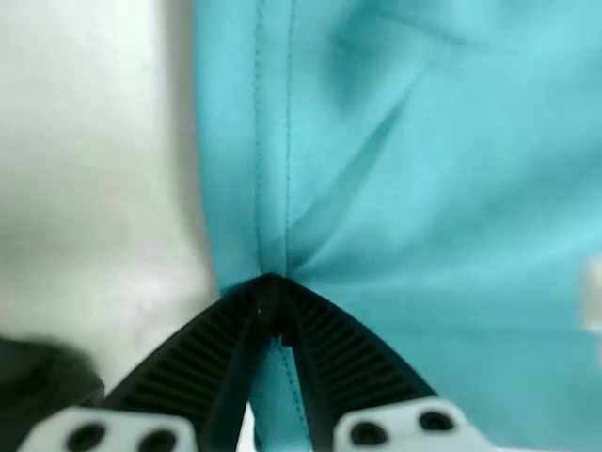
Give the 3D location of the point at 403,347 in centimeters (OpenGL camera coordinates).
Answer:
(4.0, -4.5, -15.3)

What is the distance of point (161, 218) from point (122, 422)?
6.4 cm

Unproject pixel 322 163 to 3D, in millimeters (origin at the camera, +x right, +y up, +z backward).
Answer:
(9, 17, -125)

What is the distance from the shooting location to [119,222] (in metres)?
0.128

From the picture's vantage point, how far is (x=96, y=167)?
0.396ft

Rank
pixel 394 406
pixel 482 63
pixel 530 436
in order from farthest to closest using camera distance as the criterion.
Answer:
pixel 530 436
pixel 482 63
pixel 394 406

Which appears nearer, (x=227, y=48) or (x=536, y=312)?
(x=227, y=48)

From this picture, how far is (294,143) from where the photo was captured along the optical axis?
4.78 inches

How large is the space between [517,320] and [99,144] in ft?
0.485

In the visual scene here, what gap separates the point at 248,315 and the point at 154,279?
4.1 cm

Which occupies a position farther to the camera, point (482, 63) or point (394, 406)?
point (482, 63)

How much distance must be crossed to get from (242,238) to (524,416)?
13.1 centimetres

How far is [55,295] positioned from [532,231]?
0.504 feet

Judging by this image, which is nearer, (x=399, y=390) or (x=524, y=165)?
(x=399, y=390)

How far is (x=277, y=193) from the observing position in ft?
0.414

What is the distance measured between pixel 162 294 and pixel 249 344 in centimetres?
4.6

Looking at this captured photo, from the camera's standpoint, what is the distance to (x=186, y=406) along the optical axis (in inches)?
3.24

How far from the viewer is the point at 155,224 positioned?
128 millimetres

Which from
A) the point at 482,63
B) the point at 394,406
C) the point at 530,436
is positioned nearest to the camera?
the point at 394,406

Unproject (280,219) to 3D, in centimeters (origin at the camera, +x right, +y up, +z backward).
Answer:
(-0.3, 0.0, -13.0)

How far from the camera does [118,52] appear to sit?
0.108 m

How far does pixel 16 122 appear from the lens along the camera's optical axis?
0.376 ft

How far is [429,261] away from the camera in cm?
13.9
